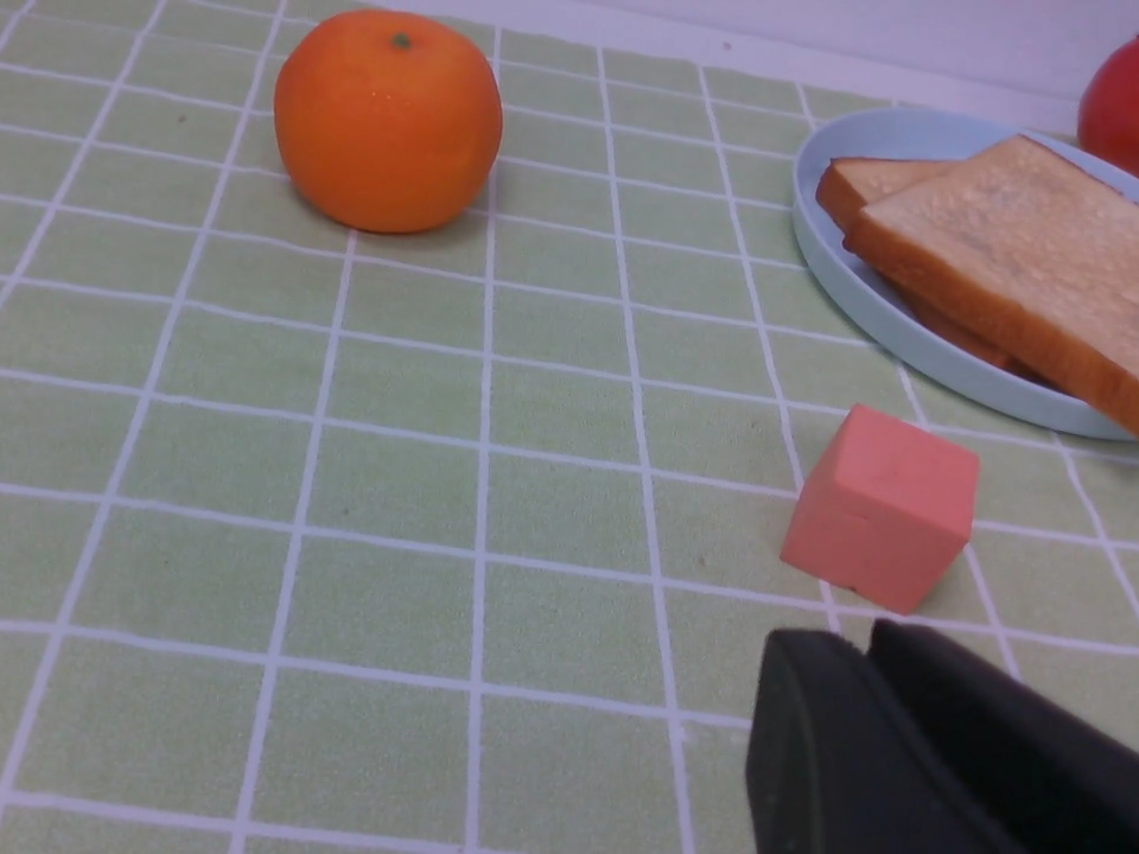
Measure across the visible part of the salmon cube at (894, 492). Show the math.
Physical span ≈ 4.7 cm
Edge pixels: (852, 589), (922, 431)
Span in the image = √((922 − 852)² + (589 − 431)²) = 173 px
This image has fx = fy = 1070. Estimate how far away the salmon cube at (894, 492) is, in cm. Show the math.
Depth = focal length × physical span / span in the image = 1070 × 4.7 / 173 = 29.1 cm
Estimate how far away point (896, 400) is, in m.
0.35
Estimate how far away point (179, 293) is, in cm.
33.0
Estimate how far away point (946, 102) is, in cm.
52.2
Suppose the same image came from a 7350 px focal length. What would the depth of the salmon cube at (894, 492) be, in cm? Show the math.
Depth = focal length × physical span / span in the image = 7350 × 4.7 / 173 = 199.7 cm
